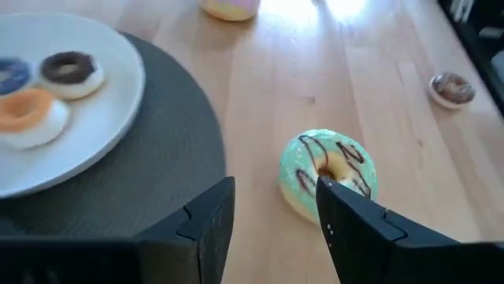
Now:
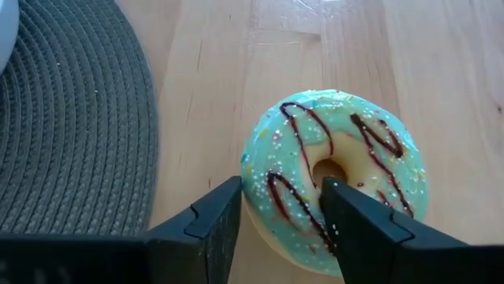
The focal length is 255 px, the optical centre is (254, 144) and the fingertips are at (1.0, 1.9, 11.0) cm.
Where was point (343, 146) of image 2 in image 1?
[333, 158]
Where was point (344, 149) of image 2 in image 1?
[334, 159]
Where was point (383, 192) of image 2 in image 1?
[356, 180]
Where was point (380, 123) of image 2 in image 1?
[351, 146]
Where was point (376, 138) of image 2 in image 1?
[350, 154]
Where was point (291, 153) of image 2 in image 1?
[307, 160]
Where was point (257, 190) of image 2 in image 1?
[290, 178]
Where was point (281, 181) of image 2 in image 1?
[303, 174]
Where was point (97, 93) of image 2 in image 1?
[187, 130]
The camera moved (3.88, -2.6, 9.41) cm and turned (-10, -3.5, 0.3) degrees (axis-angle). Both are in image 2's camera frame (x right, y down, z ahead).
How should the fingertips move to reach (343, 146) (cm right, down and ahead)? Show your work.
Match in image 1: (333, 158)
Lens distortion: small
Corrected for the turn = (333, 158) rotated by (10, 3.5, -0.3) degrees = (351, 113)
Parallax in y = 113 - 146 = -33 px
Pixels from centre = 113 - 144 = -31 px
Depth = (focal length * move down - pixels from centre * move ahead) / parallax = (255 * (-2.6) - (-31) * 9.41) / (-33) = (-663 - (-291.71)) / (-33) = -371.29 / (-33) = 11.3 cm
Right of the camera = (x - centre x) * depth / focal length = (343 - 254) * 11.3 / 255 = 3.9 cm
Down from the camera = (y - centre y) * depth / focal length = (146 - 144) * 11.3 / 255 = 0.1 cm
From the fingertips = (right, down, depth) - fingertips = (3.9, 0.1, 11.3) - (1.0, 1.9, 11.0) = (2.9, -1.8, 0.3) cm
Between the fingers? maybe
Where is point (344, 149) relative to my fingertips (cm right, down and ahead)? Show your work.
Match in image 1: (334, 159)
Lens distortion: small
Corrected for the turn = (334, 159) rotated by (10, 3.5, -0.3) degrees = (352, 114)
Parallax in y = 114 - 149 = -35 px
Pixels from centre = 114 - 144 = -30 px
Depth = (focal length * move down - pixels from centre * move ahead) / parallax = (255 * (-2.6) - (-30) * 9.41) / (-35) = (-663 - (-282.3)) / (-35) = -380.7 / (-35) = 10.9 cm
Right of the camera = (x - centre x) * depth / focal length = (344 - 254) * 10.9 / 255 = 3.8 cm
Down from the camera = (y - centre y) * depth / focal length = (149 - 144) * 10.9 / 255 = 0.2 cm
From the fingertips = (right, down, depth) - fingertips = (3.8, 0.2, 10.9) - (1.0, 1.9, 11.0) = (2.8, -1.7, -0.1) cm
Between the fingers? maybe
